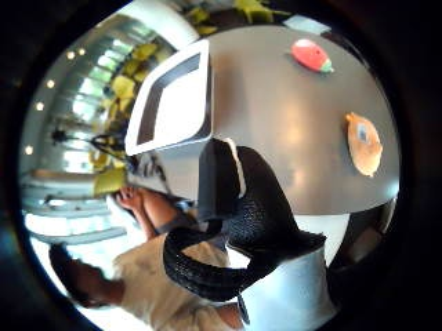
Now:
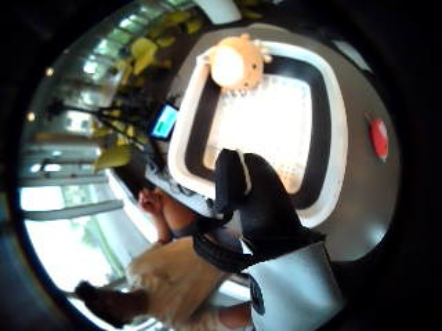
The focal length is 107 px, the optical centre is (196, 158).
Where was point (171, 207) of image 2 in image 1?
[151, 201]
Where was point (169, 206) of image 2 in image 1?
[149, 200]
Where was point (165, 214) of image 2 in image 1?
[146, 210]
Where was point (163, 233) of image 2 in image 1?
[148, 231]
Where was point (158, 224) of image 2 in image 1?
[141, 221]
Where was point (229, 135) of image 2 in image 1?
[164, 118]
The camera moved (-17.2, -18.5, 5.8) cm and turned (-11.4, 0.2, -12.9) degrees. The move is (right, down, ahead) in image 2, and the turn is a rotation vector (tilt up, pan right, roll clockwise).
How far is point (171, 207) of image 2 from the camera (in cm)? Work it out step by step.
Same point in image 1: (151, 201)
Lens distortion: too large to triangulate
Depth by eye ≈ 51.9 cm
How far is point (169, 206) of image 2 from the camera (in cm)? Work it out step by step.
Same point in image 1: (149, 200)
Lens distortion: too large to triangulate
Depth by eye ≈ 51.9 cm
